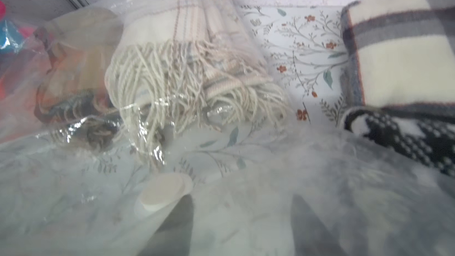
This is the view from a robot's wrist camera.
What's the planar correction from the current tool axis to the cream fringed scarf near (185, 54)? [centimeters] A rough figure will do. left: 8 centimeters; up: 3 centimeters
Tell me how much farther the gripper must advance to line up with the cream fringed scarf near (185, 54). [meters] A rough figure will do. 0.19 meters
